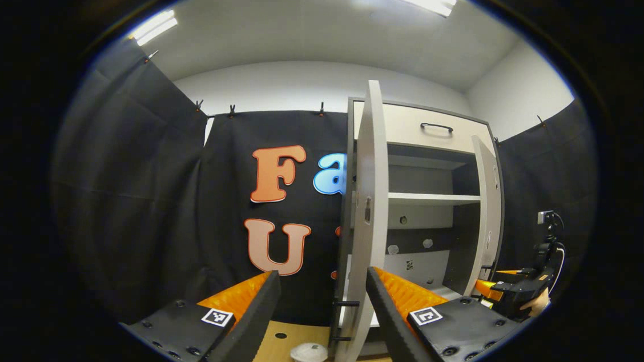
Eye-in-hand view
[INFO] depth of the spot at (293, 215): 0.804 meters
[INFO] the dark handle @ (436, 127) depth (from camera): 0.478 meters
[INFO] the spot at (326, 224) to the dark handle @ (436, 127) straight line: 0.623 meters
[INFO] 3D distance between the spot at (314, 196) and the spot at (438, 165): 0.564 meters
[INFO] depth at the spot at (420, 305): 0.071 meters
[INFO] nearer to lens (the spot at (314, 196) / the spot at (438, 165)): the spot at (438, 165)
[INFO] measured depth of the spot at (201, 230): 0.751 meters
